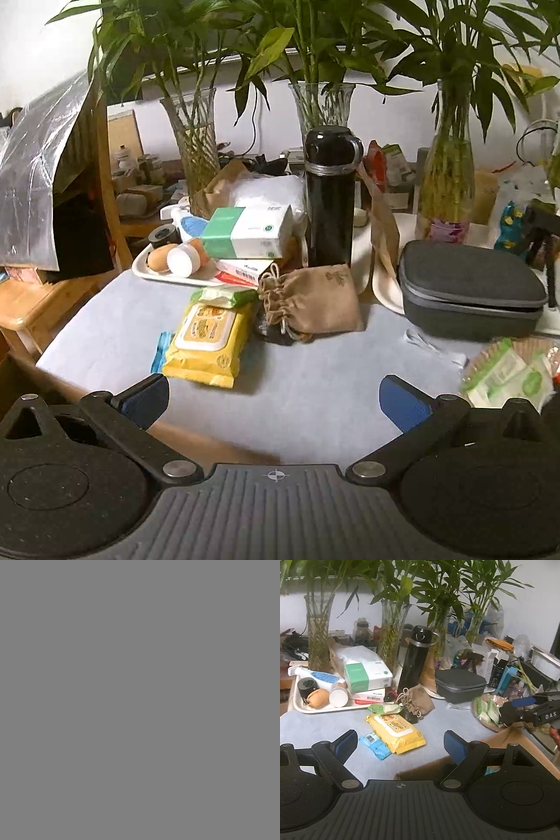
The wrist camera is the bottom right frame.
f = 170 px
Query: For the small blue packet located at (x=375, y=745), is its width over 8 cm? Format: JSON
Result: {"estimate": false}
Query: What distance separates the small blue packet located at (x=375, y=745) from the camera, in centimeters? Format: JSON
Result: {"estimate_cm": 38.4}
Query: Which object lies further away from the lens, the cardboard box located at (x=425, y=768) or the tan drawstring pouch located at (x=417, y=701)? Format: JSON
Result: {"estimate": "tan drawstring pouch"}
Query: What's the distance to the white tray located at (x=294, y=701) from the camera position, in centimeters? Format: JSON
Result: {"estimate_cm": 42.7}
